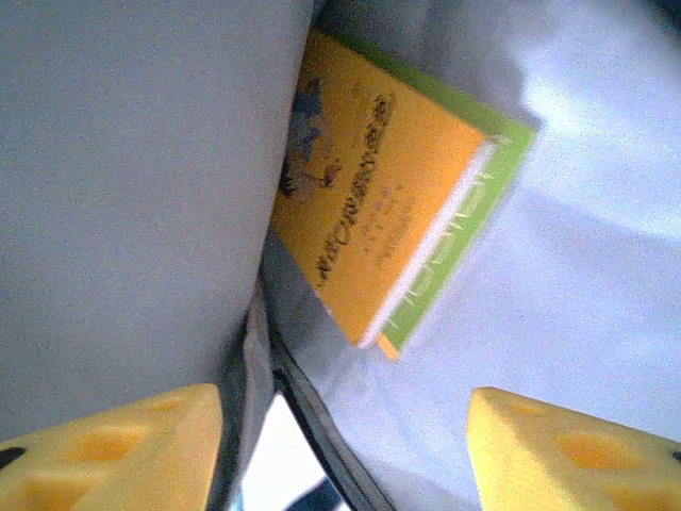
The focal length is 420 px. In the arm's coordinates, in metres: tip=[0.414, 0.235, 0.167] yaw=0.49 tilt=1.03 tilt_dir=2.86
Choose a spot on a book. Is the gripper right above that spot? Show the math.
Book: pixel (384, 164)
Spot straight below the gripper: (571, 371)
Offset right in the picture ≈ -0.081 m
Offset up in the picture ≈ 0.109 m
Picture right, in the arm's axes = (cos(yaw), sin(yaw)) = (cos(0.49), sin(0.49)) = (0.882, 0.471)
Picture up, in the arm's axes = (-sin(yaw), cos(yaw)) = (-0.471, 0.882)
Move = offset right × picture right + offset up × picture up = -0.081 × (0.882, 0.471) + 0.109 × (-0.471, 0.882) = (-0.123, 0.058) m
New position = tip + move = (0.414, 0.235) + (-0.123, 0.058) = (0.291, 0.293) m
Length of the move = √((-0.123)² + 0.058²) = 0.136 m
Lined up (within 0.02 m)? 0.136 ≥ 0.02, so no
